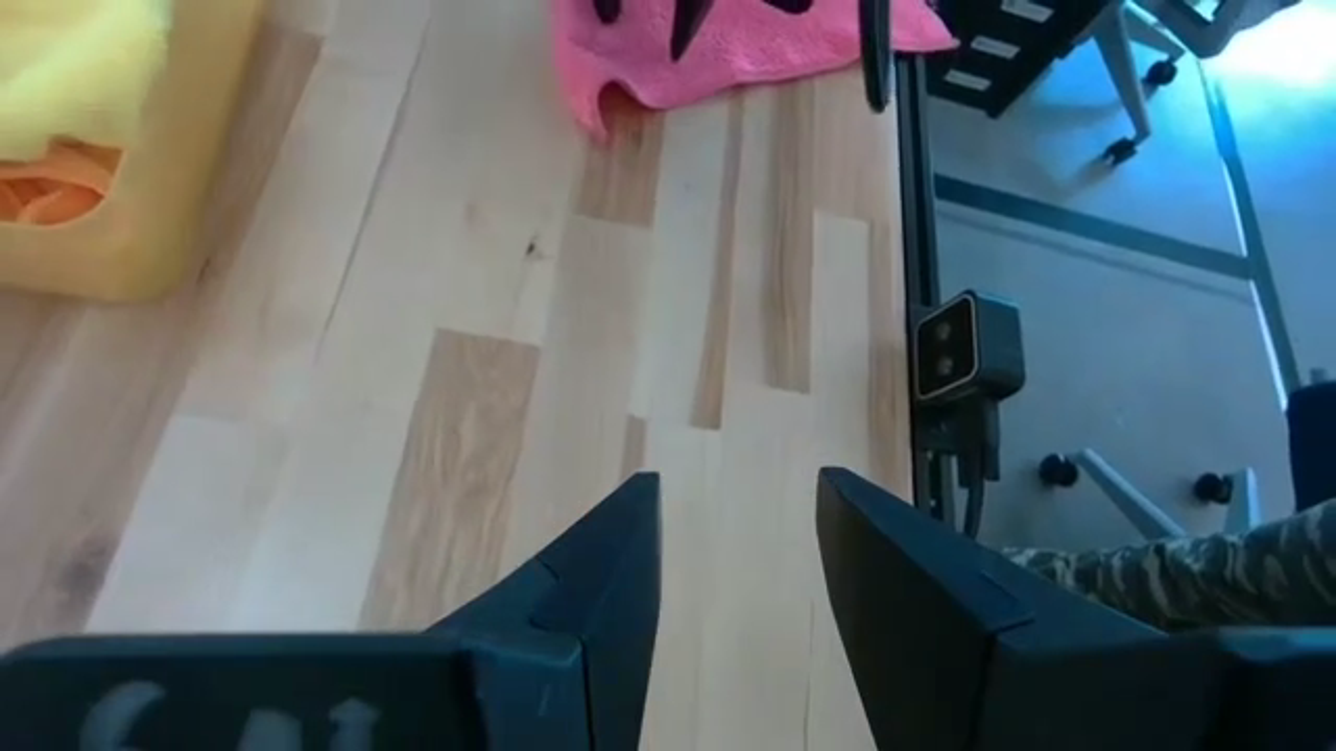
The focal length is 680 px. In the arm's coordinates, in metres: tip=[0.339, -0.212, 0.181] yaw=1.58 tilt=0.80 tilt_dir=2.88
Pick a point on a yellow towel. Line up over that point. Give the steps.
Yellow towel: at (80, 44)
Where the gripper would land: (578, 607)
Offset right in the picture ≈ -0.184 m
Offset up in the picture ≈ 0.162 m
Picture right, in the arm's axes = (cos(yaw), sin(yaw)) = (cos(1.58), sin(1.58)) = (-0.009, 1.000)
Picture up, in the arm's axes = (-sin(yaw), cos(yaw)) = (-1.000, -0.009)
Move = offset right · picture right + offset up · picture up = -0.184 · (-0.009, 1.000) + 0.162 · (-1.000, -0.009) = (-0.160, -0.185) m
Target = tip + move = (0.339, -0.212) + (-0.160, -0.185) = (0.179, -0.397) m
Length of the move = √((-0.160)² + (-0.185)²) = 0.245 m
Lined up already (within 0.02 m)? 0.245 ≥ 0.02, so no
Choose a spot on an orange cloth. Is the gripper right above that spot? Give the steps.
Orange cloth: at (53, 188)
Where the gripper would land: (578, 607)
Offset right in the picture ≈ -0.191 m
Offset up in the picture ≈ 0.123 m
Picture right, in the arm's axes = (cos(yaw), sin(yaw)) = (cos(1.58), sin(1.58)) = (-0.009, 1.000)
Picture up, in the arm's axes = (-sin(yaw), cos(yaw)) = (-1.000, -0.009)
Move = offset right · picture right + offset up · picture up = -0.191 · (-0.009, 1.000) + 0.123 · (-1.000, -0.009) = (-0.121, -0.192) m
Target = tip + move = (0.339, -0.212) + (-0.121, -0.192) = (0.218, -0.404) m
Length of the move = √((-0.121)² + (-0.192)²) = 0.227 m
Lined up (within 0.02 m)? 0.227 ≥ 0.02, so no
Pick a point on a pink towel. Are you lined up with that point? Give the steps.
Pink towel: at (758, 44)
Where the gripper would land: (578, 607)
Offset right in the picture ≈ 0.085 m
Offset up in the picture ≈ 0.318 m
Picture right, in the arm's axes = (cos(yaw), sin(yaw)) = (cos(1.58), sin(1.58)) = (-0.009, 1.000)
Picture up, in the arm's axes = (-sin(yaw), cos(yaw)) = (-1.000, -0.009)
Move = offset right · picture right + offset up · picture up = 0.085 · (-0.009, 1.000) + 0.318 · (-1.000, -0.009) = (-0.319, 0.082) m
Target = tip + move = (0.339, -0.212) + (-0.319, 0.082) = (0.020, -0.130) m
Length of the move = √((-0.319)² + 0.082²) = 0.329 m
Lined up (within 0.02 m)? 0.329 ≥ 0.02, so no
